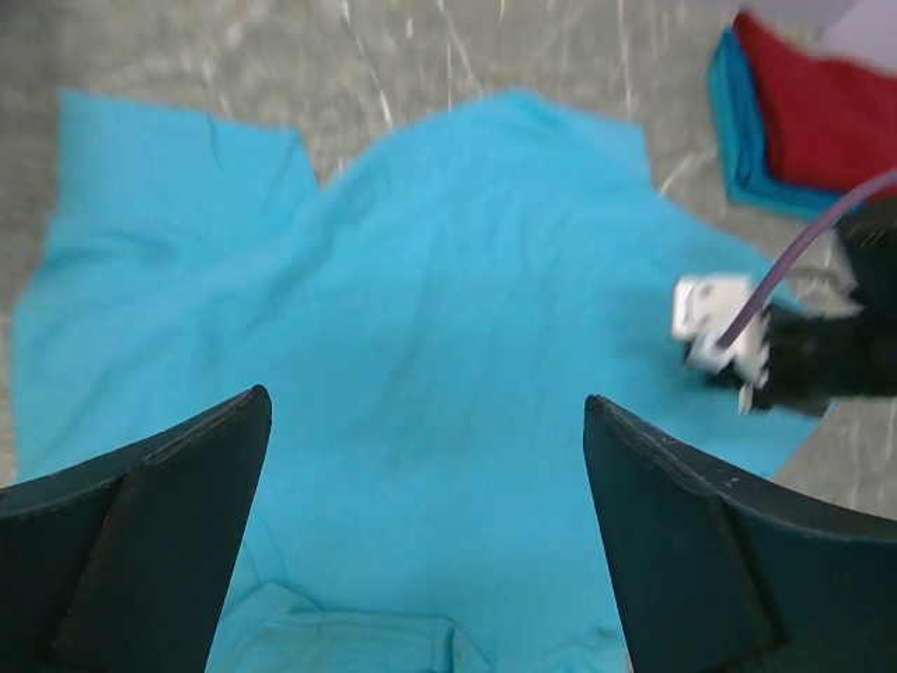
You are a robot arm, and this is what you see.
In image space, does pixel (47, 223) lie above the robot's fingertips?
yes
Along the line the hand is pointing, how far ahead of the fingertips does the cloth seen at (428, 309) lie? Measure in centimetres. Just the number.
20.7
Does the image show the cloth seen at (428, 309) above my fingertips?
yes
